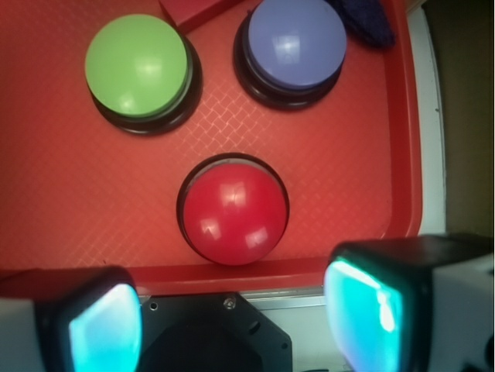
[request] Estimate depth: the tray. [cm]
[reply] 20.2 cm.
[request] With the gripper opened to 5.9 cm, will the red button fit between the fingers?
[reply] No
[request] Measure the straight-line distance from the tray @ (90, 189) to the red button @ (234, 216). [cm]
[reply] Around 12.3 cm.
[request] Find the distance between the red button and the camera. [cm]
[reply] Its depth is about 16.8 cm.
